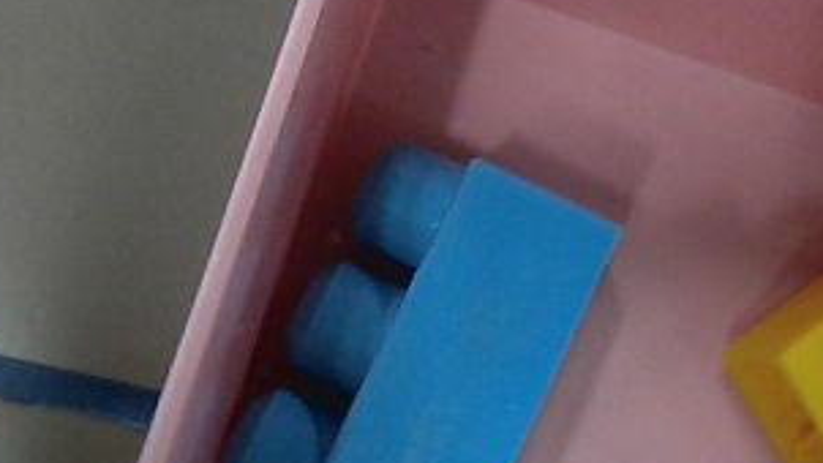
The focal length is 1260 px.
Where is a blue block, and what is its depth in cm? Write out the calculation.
Pixel: (470, 349)
Edges: (310, 321), (533, 423)
Span in the image = sqrt((533 - 310)**2 + (423 - 321)**2) = 245 px
Actual span ~ 5.8 cm
Distance from the camera = focal length * actual span / span in the image = 1260 * 5.8 / 245 = 29.8 cm
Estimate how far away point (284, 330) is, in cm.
31.2
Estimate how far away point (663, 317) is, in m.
0.34
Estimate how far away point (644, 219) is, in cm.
33.8
